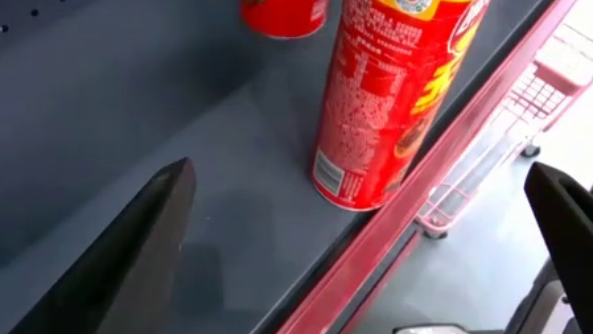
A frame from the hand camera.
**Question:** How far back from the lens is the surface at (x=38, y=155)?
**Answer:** Approximately 12.0 in.

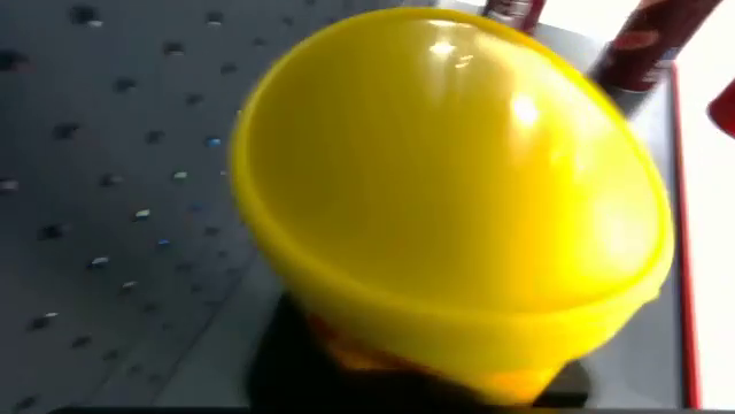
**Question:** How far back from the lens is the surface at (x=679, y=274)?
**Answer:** Approximately 10.8 in.

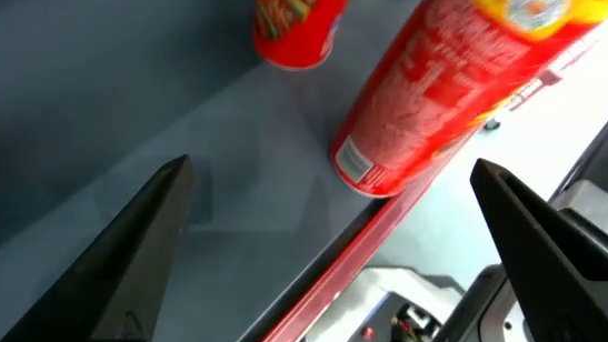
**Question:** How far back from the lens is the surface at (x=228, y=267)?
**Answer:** Approximately 8.9 in.

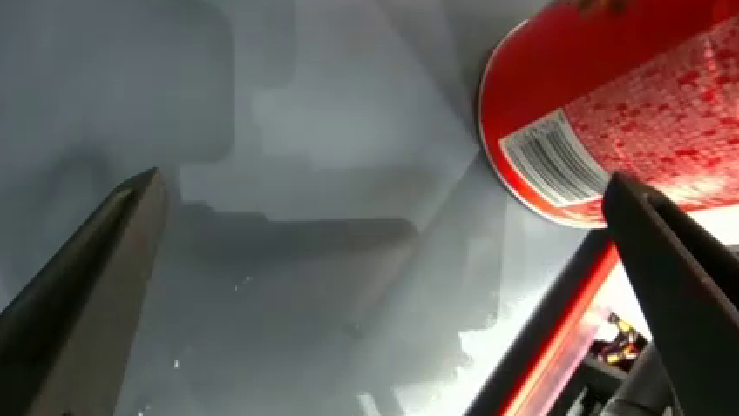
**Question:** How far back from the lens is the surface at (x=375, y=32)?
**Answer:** Approximately 6.8 in.

